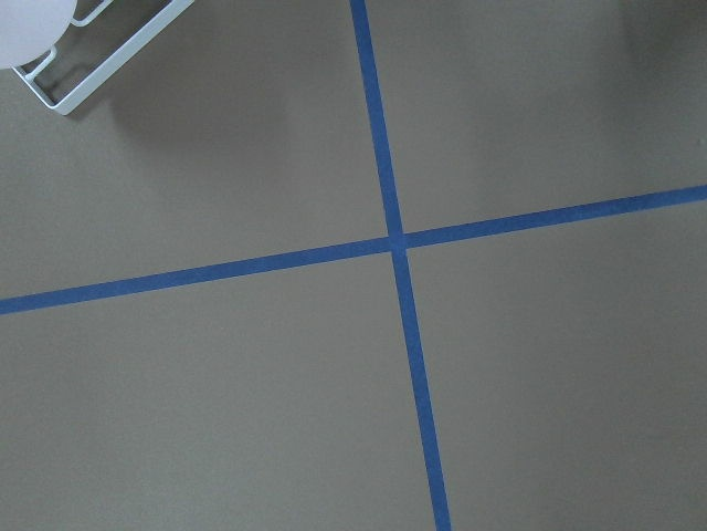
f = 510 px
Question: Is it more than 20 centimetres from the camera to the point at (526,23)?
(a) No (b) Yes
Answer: (b)

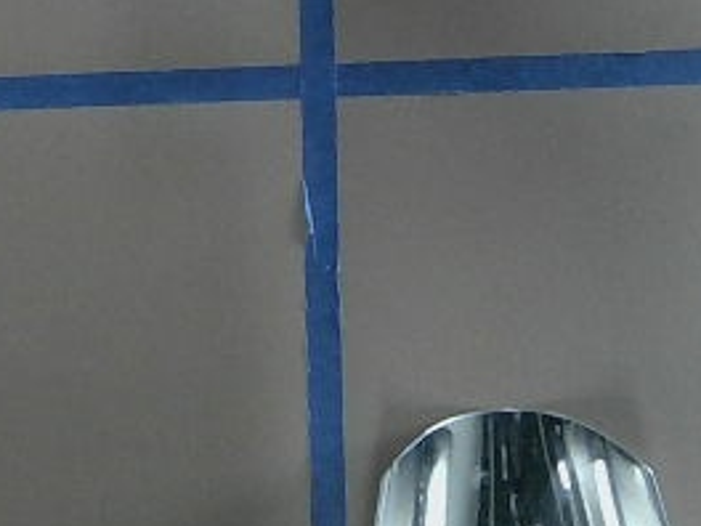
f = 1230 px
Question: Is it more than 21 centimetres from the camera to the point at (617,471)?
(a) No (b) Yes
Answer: (b)

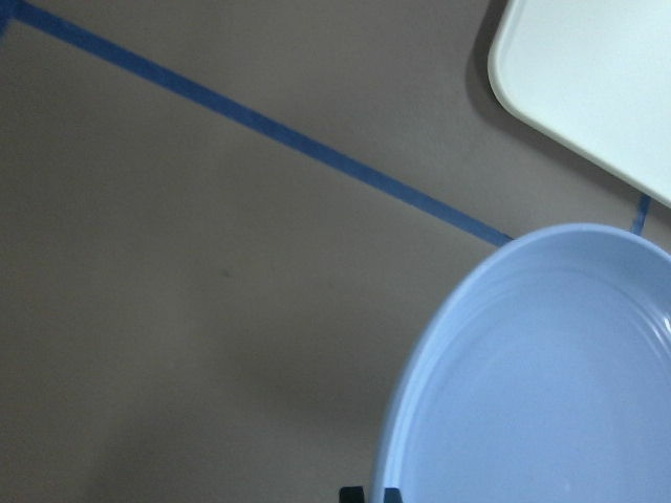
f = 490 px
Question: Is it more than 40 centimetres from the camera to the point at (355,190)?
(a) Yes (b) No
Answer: (b)

